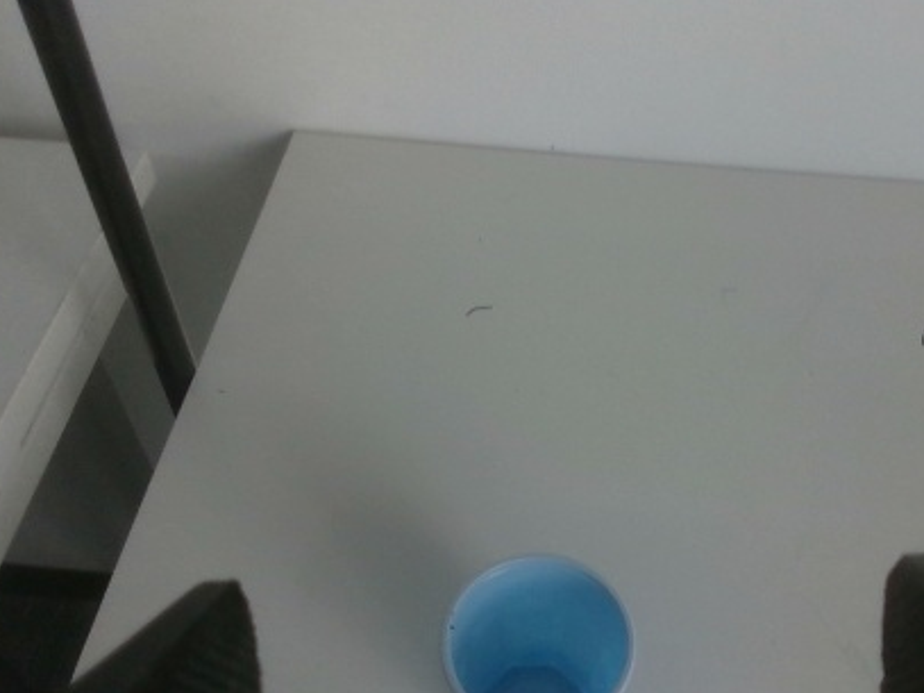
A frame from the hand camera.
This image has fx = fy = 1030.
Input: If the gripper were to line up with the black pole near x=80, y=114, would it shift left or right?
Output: It's left for the black pole near x=80, y=114.
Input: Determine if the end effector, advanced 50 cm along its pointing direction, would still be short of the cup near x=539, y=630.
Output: no
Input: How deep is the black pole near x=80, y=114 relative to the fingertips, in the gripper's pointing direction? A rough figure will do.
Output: I'd say 37 cm.
